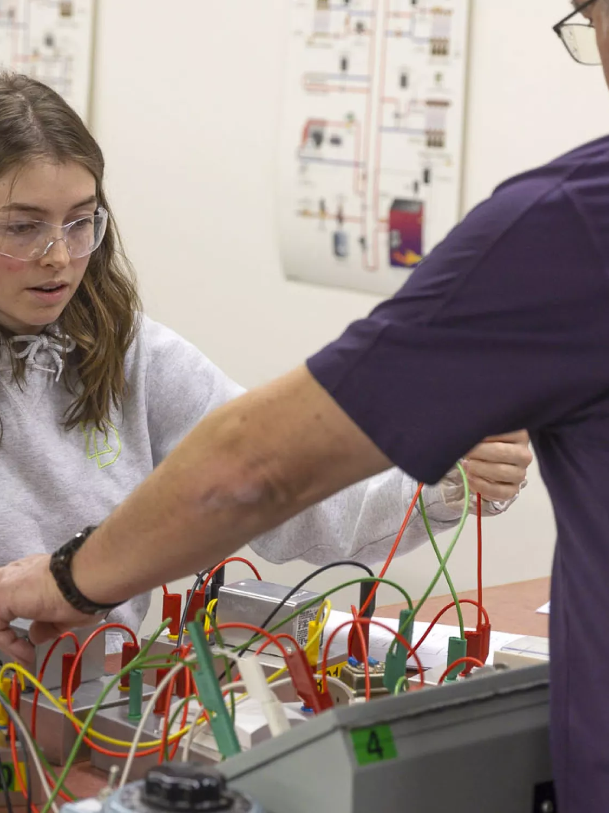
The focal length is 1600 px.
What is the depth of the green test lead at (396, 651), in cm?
154.4
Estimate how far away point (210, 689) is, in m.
1.18
